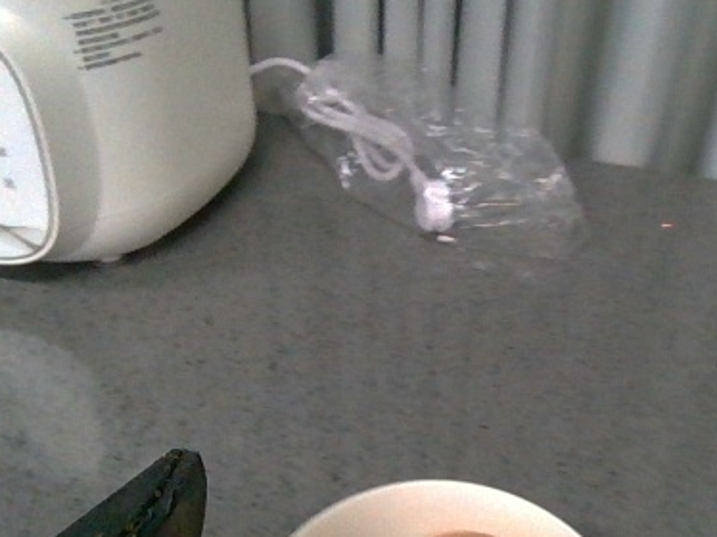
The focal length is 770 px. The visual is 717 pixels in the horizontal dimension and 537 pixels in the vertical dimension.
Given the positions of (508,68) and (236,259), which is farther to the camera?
(508,68)

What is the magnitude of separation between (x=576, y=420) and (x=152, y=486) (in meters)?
0.296

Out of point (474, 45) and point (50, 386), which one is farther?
point (474, 45)

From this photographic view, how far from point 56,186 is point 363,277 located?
17.0cm

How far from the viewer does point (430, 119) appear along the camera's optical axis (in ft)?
1.742

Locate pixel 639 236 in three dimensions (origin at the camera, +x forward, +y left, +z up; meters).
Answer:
(0.500, -0.190, 0.022)

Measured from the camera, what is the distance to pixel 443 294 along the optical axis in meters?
0.442

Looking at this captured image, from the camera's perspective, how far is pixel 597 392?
0.370m

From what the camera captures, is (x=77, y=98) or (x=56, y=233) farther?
(x=56, y=233)

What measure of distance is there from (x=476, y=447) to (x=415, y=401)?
4.1cm

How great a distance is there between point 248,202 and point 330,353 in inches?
6.83

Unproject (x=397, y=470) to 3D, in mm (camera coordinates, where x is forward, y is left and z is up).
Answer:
(329, -17, -88)

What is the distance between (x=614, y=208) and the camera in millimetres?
533

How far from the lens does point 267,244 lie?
48.7 centimetres

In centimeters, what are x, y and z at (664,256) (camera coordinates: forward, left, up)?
(48.1, -20.0, 0.8)

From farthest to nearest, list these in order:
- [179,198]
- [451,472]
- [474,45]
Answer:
[474,45] → [179,198] → [451,472]

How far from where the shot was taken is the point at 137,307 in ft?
1.411

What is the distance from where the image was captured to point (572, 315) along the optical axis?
0.426m

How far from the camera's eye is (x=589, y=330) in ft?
1.357

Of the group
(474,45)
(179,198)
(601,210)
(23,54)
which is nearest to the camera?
(23,54)

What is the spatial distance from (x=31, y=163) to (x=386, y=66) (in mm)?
273

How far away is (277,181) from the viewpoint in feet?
1.829

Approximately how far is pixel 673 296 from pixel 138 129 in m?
0.314
